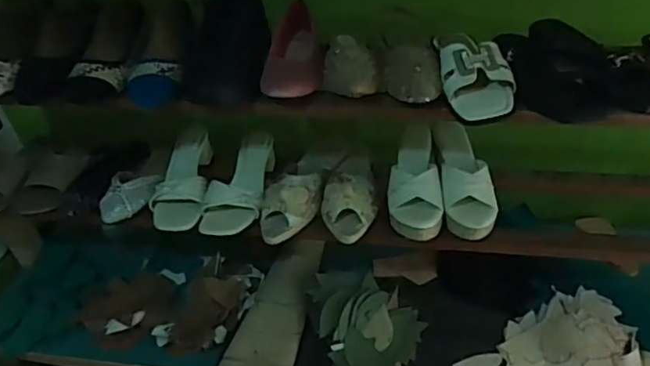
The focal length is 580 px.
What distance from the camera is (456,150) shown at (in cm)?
94.8

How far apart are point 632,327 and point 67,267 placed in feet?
3.559

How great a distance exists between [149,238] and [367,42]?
66.5 centimetres

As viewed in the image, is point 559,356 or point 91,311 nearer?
point 559,356

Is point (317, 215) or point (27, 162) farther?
point (27, 162)

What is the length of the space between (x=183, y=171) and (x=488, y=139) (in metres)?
0.527

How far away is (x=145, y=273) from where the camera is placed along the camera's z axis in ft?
3.837

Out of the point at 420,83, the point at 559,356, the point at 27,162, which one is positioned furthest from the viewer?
the point at 27,162

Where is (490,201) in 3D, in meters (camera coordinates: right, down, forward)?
(0.252, 0.028, 0.883)

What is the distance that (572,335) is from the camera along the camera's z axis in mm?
960

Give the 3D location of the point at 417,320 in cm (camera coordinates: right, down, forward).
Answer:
(16.6, 24.6, 104.6)

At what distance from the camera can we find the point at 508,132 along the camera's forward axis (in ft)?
3.119

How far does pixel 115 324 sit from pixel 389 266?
53.1 centimetres

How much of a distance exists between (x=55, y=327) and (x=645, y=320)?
3.474ft

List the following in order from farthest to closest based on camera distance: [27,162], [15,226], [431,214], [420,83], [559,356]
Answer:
[15,226]
[27,162]
[559,356]
[431,214]
[420,83]

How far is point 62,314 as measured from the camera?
113.8 centimetres

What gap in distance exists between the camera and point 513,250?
2.904 ft

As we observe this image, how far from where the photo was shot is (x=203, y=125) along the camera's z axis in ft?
3.556

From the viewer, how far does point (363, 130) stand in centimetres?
111.5

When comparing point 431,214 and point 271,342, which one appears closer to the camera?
point 431,214

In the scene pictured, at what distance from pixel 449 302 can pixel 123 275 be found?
26.25 inches

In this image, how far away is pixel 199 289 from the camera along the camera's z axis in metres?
1.056

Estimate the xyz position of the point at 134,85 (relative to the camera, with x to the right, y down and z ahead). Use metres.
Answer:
(-0.263, -0.135, 0.808)
